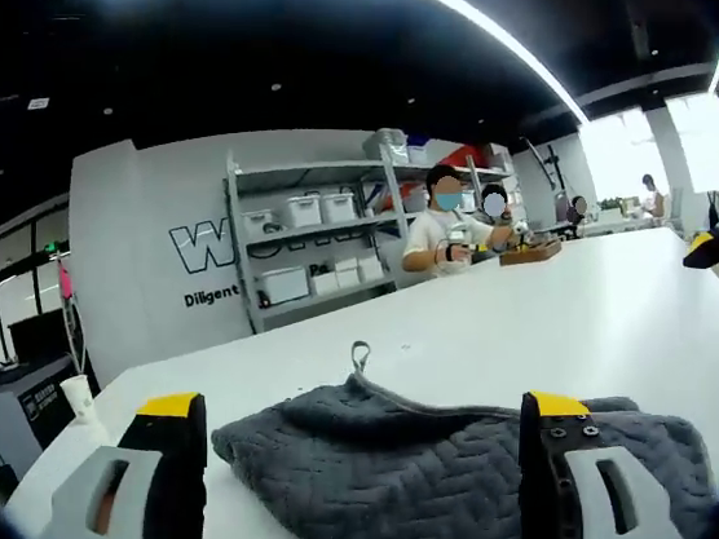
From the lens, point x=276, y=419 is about 8 inches away.
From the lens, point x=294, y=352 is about 23 inches away.
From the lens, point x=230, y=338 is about 91 inches away.
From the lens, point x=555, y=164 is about 63 inches away.
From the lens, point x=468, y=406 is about 7 inches away.
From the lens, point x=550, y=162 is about 64 inches away.
